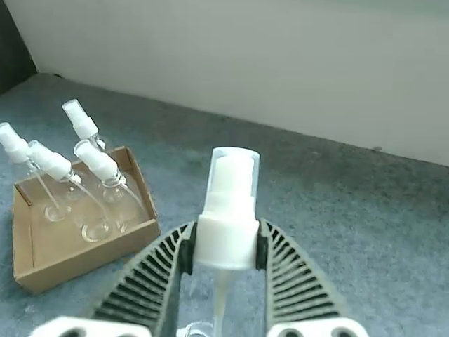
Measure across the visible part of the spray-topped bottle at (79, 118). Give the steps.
Real span ≈ 5.9 cm
Opposite edges: (69, 101), (97, 146)
Span in the image = √((97 - 69)² + (146 - 101)²) = 53 px
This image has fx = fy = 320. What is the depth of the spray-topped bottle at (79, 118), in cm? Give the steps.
Distance = focal length · real span / span in the image = 320 · 5.9 / 53 = 35.6 cm
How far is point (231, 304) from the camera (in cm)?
34.0
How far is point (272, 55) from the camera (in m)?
0.463
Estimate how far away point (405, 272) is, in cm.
35.6
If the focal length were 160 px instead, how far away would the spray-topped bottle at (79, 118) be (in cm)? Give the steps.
Distance = focal length · real span / span in the image = 160 · 5.9 / 53 = 17.8 cm
